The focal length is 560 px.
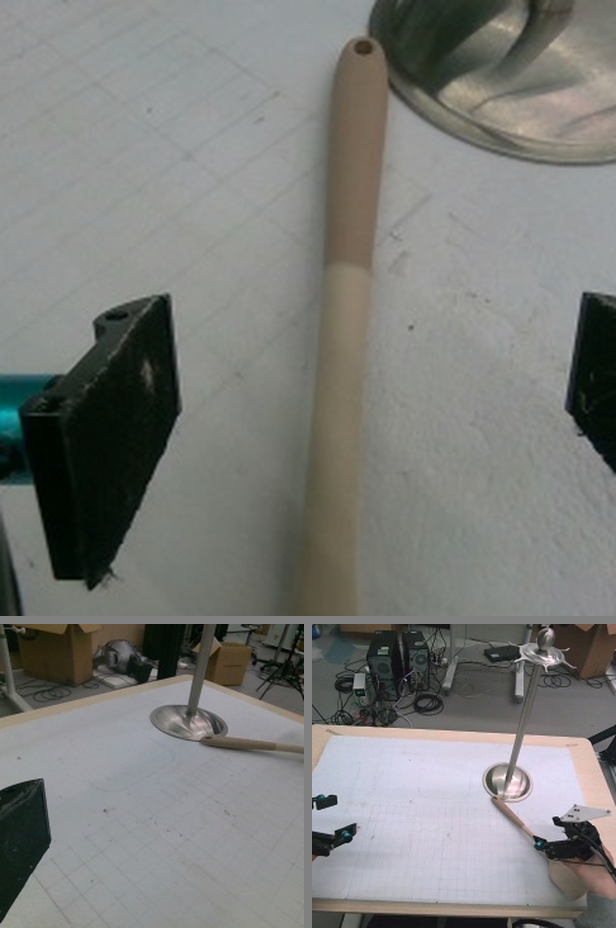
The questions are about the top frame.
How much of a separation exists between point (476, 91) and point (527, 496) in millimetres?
155

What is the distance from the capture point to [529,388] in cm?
16.5

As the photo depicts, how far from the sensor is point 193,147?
21.2 cm

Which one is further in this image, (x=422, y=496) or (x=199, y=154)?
(x=199, y=154)

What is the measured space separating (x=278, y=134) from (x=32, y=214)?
0.308 feet

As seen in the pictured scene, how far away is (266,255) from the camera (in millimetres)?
188

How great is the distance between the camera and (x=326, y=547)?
0.140 meters

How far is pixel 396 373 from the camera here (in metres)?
0.167

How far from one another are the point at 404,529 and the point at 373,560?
11mm

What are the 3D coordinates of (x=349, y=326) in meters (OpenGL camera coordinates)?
(0.013, -0.006, -0.169)

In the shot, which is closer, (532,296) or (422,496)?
(422,496)

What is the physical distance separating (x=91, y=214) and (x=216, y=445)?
96 mm

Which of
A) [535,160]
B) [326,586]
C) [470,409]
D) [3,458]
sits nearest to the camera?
[3,458]

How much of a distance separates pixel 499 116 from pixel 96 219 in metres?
0.155

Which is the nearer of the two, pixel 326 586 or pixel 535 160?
pixel 326 586

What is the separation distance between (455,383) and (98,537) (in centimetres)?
11.8

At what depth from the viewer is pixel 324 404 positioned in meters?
0.158

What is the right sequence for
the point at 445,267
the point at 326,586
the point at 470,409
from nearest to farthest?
the point at 326,586
the point at 470,409
the point at 445,267

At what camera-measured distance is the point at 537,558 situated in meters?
0.142

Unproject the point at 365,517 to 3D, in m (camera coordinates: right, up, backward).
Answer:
(0.015, -0.055, -0.147)

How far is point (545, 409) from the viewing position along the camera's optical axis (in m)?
0.162

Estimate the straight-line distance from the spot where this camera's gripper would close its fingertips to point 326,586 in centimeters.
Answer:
6.6

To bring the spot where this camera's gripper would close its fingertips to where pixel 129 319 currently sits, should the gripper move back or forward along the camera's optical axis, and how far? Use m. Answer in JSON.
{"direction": "back", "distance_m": 0.022}

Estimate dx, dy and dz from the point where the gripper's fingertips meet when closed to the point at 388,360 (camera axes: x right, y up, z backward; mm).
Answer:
(14, -10, -57)

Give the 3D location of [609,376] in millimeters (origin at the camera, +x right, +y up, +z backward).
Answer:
(50, -11, -92)

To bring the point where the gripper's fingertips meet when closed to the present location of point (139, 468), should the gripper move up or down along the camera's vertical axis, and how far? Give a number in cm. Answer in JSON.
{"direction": "down", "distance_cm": 1.8}

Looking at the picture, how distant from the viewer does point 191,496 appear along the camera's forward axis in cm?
14.9
